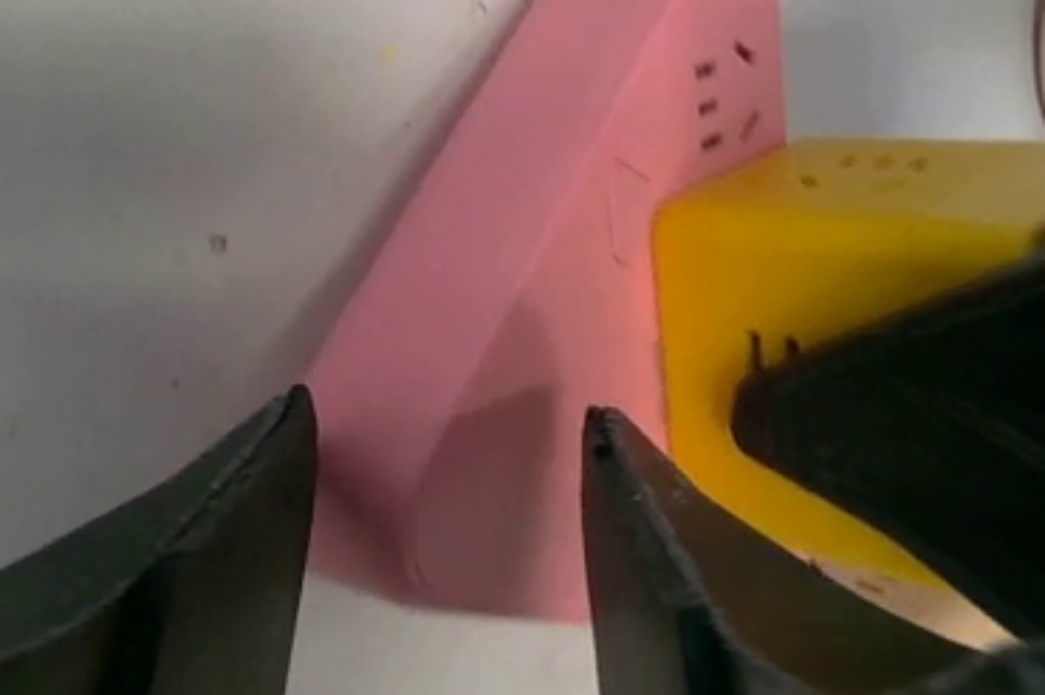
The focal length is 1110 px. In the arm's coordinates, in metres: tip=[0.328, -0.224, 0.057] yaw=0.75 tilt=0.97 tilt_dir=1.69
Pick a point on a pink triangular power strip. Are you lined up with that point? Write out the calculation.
Pink triangular power strip: at (504, 315)
Spot straight below the gripper: (446, 426)
Gap right in the picture ≈ 0.011 m
Gap up in the picture ≈ 0.013 m
Picture right, in the arm's axes = (cos(yaw), sin(yaw)) = (cos(0.75), sin(0.75)) = (0.732, 0.682)
Picture up, in the arm's axes = (-sin(yaw), cos(yaw)) = (-0.682, 0.732)
Move = gap right · picture right + gap up · picture up = 0.011 · (0.732, 0.682) + 0.013 · (-0.682, 0.732) = (-0.001, 0.017) m
New position = tip + move = (0.328, -0.224) + (-0.001, 0.017) = (0.327, -0.207) m
Length of the move = √((-0.001)² + 0.017²) = 0.017 m
Lined up (within 0.02 m)? 0.017 < 0.02, so yes
